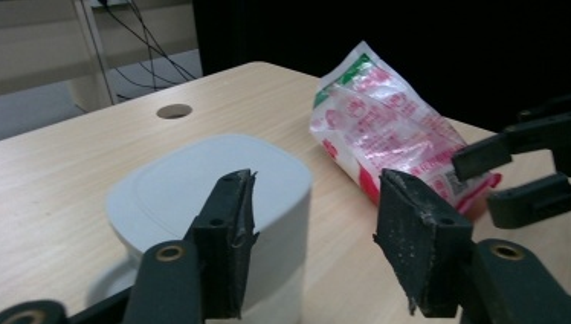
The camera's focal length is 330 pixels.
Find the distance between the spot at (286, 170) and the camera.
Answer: 164 millimetres
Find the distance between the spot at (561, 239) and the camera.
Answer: 282 millimetres
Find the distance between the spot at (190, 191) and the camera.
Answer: 152 millimetres
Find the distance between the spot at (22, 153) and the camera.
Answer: 377 millimetres
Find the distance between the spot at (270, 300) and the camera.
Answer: 160 millimetres
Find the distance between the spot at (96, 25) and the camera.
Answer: 1400 millimetres
